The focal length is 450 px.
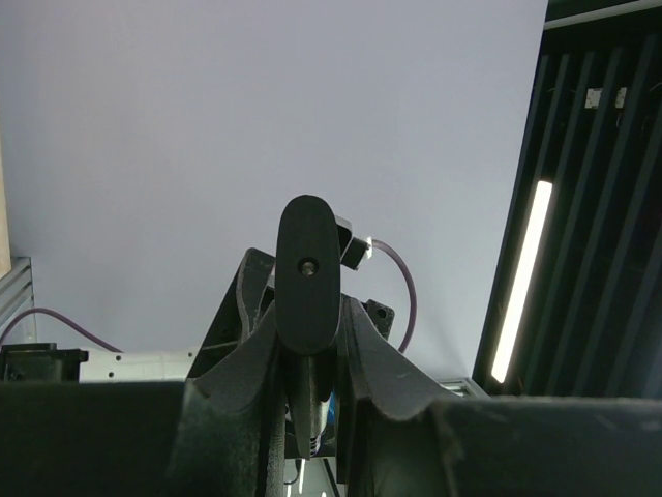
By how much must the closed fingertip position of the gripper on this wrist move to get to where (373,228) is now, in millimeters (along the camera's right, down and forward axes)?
(90, -60, 757)

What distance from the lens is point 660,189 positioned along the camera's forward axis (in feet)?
7.048

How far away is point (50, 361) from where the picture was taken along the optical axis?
0.481 meters

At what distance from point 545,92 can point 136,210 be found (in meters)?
2.791

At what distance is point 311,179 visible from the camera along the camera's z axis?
0.842 m

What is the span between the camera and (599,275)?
7.959 feet

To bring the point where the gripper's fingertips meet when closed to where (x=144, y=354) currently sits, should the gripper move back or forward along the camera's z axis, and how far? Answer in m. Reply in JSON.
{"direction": "forward", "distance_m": 0.419}

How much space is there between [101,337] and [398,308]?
1.976 feet

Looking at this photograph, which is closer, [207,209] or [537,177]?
[207,209]

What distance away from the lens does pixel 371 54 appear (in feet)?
2.627

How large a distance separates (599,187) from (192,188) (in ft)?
7.941

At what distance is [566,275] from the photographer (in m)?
2.557

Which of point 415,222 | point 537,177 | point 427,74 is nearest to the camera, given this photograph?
point 427,74

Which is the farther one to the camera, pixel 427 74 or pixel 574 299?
pixel 574 299

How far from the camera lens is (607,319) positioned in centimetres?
231.0

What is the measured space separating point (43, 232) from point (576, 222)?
253.4 cm

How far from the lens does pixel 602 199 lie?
2295 mm

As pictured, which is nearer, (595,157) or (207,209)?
(207,209)

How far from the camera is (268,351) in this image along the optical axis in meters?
0.102

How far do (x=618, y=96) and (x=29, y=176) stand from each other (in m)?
2.672

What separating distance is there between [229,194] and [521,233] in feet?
8.310

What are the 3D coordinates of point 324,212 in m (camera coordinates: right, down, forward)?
(-0.002, -0.008, 0.105)

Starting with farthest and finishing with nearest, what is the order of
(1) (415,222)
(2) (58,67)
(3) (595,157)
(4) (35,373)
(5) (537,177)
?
(5) (537,177)
(3) (595,157)
(1) (415,222)
(2) (58,67)
(4) (35,373)

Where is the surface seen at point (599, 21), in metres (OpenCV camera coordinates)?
(1.430, -1.213, 2.405)

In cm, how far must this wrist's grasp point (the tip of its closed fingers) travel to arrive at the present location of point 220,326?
15.2

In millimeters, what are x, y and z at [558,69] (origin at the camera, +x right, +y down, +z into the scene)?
(1387, -1093, 2757)

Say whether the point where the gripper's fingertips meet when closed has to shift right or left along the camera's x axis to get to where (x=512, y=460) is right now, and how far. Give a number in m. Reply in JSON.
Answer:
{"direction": "right", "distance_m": 0.020}
